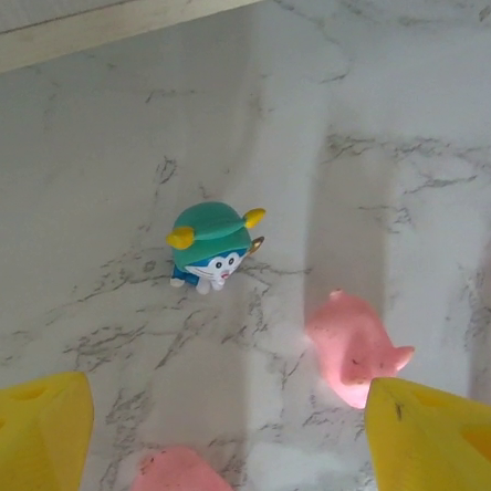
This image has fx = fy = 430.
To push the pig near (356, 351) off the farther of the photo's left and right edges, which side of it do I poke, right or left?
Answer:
right
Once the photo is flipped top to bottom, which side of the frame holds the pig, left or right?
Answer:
right
